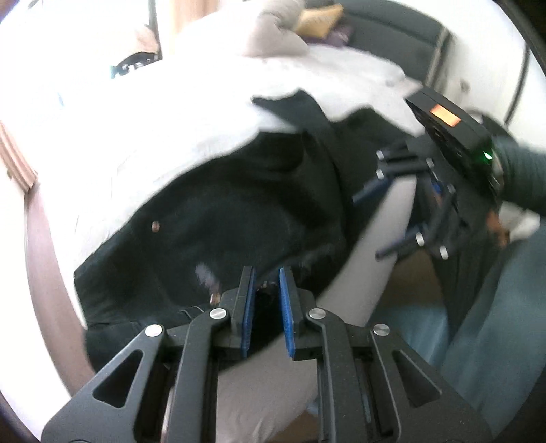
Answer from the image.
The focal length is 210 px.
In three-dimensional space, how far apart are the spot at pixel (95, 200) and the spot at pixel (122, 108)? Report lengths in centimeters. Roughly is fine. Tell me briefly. Somewhere around 52 cm.
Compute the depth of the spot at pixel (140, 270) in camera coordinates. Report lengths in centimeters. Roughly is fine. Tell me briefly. Looks like 19 cm.
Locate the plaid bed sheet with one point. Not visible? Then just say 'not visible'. not visible
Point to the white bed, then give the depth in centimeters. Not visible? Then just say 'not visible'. (154, 119), 46 cm
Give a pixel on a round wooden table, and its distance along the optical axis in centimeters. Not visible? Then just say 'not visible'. not visible
